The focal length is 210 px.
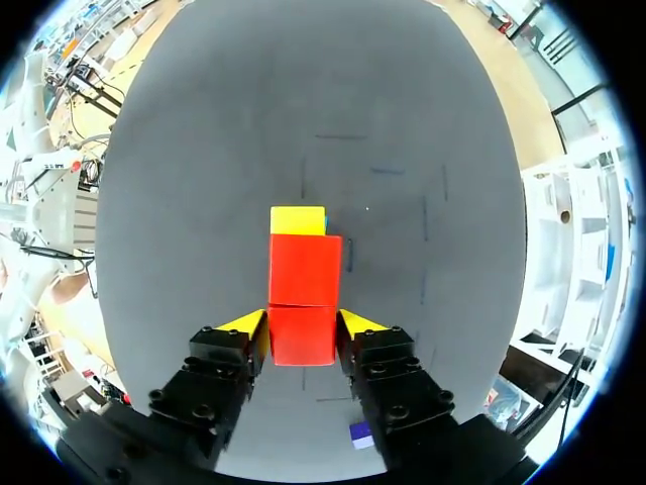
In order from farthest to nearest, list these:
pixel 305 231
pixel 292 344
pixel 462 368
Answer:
pixel 462 368 → pixel 305 231 → pixel 292 344

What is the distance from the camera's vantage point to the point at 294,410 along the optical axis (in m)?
0.202

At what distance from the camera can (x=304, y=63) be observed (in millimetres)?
207

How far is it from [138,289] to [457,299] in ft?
1.308

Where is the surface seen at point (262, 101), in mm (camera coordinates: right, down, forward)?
(-54, -155, 207)

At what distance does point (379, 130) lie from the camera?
204 mm

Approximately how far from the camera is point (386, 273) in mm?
202

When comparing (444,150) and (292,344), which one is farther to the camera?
(444,150)

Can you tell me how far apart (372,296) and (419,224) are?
0.088 meters

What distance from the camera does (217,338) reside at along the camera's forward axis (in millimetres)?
70

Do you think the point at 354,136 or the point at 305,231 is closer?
the point at 305,231

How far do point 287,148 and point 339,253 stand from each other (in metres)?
0.159

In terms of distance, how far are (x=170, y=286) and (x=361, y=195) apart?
23.6cm

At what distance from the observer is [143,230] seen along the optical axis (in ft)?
0.682

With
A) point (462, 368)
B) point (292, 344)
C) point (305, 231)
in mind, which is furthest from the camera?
point (462, 368)

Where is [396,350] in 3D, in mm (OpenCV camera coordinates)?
(32, 43, 67)

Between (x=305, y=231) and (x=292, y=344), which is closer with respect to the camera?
(x=292, y=344)

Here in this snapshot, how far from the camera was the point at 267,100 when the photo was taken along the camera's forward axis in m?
0.207

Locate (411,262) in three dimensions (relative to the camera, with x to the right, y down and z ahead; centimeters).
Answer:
(10.4, 2.7, 20.2)

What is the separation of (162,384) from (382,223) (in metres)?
0.381

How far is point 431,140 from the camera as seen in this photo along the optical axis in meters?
0.203

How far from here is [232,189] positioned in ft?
0.677

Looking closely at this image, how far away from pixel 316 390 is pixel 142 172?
349mm
